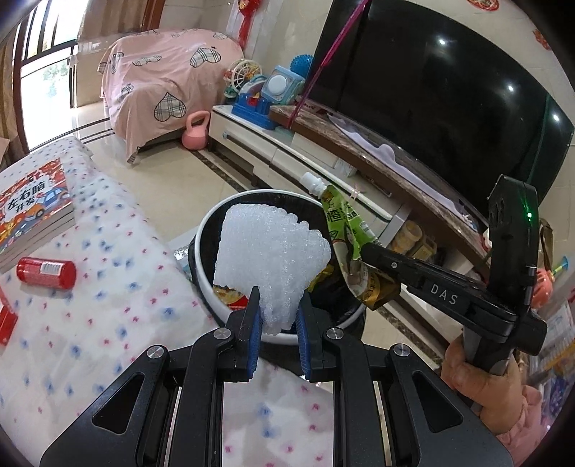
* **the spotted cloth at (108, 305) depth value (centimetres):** 16.1
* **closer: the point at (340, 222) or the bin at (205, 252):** point at (340, 222)
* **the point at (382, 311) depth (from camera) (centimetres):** 81.3
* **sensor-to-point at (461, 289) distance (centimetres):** 8.2
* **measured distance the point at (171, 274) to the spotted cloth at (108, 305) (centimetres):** 7.6
